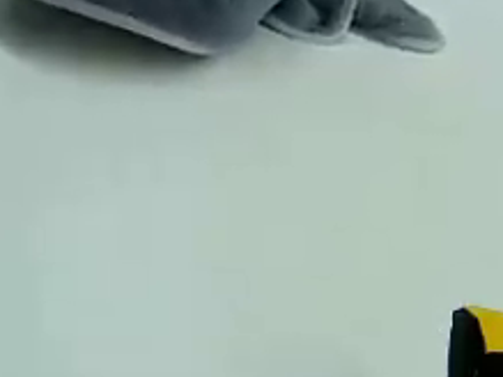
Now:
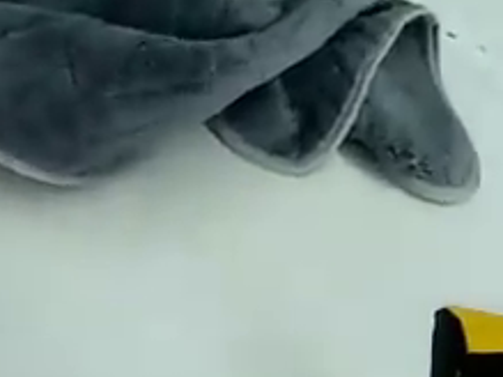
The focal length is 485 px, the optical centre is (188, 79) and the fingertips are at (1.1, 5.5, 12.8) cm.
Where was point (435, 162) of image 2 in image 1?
[413, 27]
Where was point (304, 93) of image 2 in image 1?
out of view
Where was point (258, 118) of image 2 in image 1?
[294, 11]
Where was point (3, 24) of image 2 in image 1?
out of view
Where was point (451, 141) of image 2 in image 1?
[418, 16]
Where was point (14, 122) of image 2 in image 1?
[173, 10]
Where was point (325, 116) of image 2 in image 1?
[336, 4]
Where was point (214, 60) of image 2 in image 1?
out of view
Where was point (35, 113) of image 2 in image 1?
[189, 1]
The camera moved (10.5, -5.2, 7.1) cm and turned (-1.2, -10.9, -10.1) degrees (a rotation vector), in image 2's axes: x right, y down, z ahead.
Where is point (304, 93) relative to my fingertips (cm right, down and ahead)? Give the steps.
In image 1: out of view, so can't triangulate
Depth ≈ 23.7 cm
Right of the camera = (x - centre x) · depth / focal length = (304 - 188) · 23.7 / 485 = 5.7 cm
Down from the camera = (y - centre y) · depth / focal length = (93 - 79) · 23.7 / 485 = 0.7 cm
Offset = (right, down, depth) - fingertips = (5.7, 0.7, 23.7) - (1.1, 5.5, 12.8) = (4.6, -4.8, 10.9) cm
Would closing now pinch that exact spot? no
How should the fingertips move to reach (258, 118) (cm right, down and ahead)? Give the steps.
In image 1: (294, 11)
Lens distortion: small
With the camera's turn undone = (294, 11) rotated by (1.2, 10.9, 10.1) degrees = (408, 25)
Disparity in x = 408 - 258 = 150 px
Pixels from centre = 408 - 188 = 220 px
Depth = (focal length · move right - pixels from centre · move ahead) / disparity = (485 · 10.5 - 220 · 7.1) / 150 = (5092.5 - 1562) / 150 = 3530.5 / 150 = 23.5 cm
Right of the camera = (x - centre x) · depth / focal length = (258 - 188) · 23.5 / 485 = 3.4 cm
Down from the camera = (y - centre y) · depth / focal length = (118 - 79) · 23.5 / 485 = 1.9 cm
Offset = (right, down, depth) - fingertips = (3.4, 1.9, 23.5) - (1.1, 5.5, 12.8) = (2.3, -3.6, 10.7) cm
Would closing now pinch that exact spot? no
